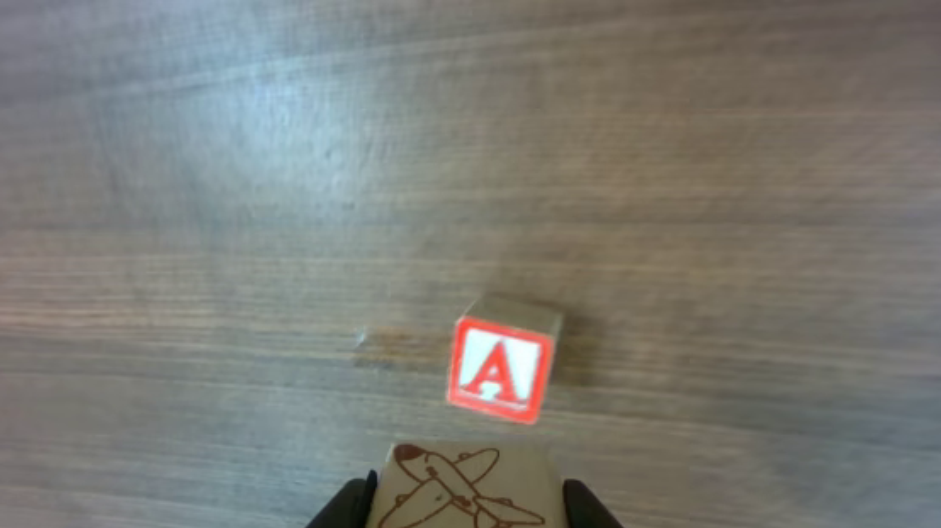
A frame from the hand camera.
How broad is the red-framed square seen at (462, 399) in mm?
30 mm
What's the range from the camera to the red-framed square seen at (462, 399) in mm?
175 mm
